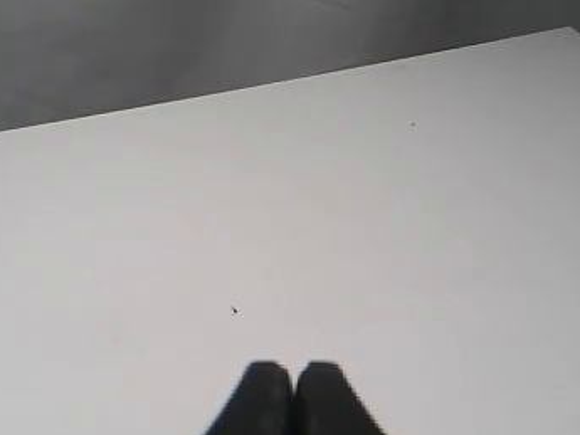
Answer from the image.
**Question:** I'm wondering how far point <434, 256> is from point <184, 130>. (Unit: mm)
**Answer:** About 258 millimetres.

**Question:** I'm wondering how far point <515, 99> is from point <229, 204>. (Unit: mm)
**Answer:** About 226 millimetres.

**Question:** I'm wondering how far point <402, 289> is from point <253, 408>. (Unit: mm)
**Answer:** About 336 millimetres.

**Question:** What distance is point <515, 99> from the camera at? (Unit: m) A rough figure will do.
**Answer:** About 0.60 metres.

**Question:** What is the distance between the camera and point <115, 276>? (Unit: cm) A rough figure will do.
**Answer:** About 48 centimetres.

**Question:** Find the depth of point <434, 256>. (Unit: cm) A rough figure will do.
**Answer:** About 45 centimetres.

